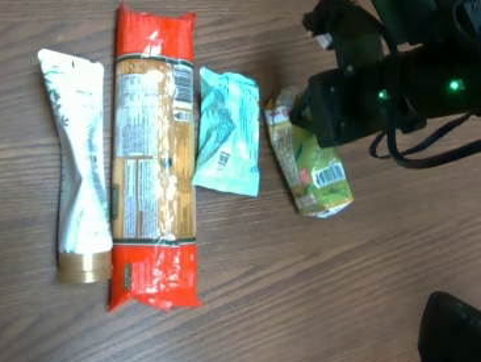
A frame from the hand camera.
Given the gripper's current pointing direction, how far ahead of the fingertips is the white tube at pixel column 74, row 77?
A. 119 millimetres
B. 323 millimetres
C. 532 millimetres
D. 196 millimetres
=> B
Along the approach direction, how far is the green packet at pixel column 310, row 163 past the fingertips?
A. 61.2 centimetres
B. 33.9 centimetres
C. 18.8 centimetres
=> B
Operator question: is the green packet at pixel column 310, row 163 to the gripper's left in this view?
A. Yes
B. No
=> B
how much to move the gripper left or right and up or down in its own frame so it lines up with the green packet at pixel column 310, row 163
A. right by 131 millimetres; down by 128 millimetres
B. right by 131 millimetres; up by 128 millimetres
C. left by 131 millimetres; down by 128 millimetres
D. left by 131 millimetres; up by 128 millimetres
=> A
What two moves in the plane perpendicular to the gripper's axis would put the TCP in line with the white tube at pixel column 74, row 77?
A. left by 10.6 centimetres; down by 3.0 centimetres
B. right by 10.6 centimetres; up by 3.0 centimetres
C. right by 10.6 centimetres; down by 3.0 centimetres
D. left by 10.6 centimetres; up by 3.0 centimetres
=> A
